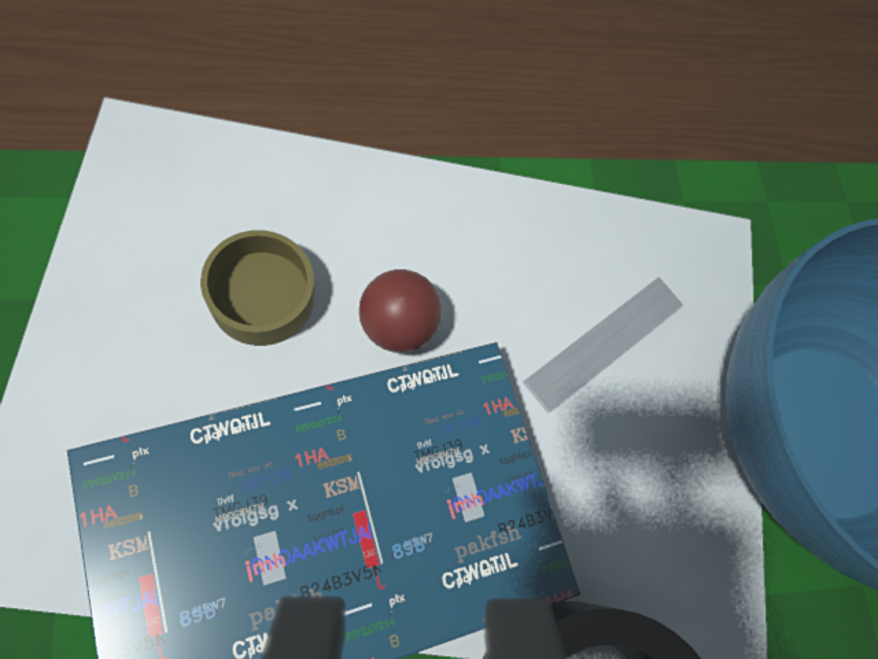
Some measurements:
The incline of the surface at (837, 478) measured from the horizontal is 0°.
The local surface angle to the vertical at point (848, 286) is 31°.
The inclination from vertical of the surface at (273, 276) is 90°.
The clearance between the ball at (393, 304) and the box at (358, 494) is 7 mm.
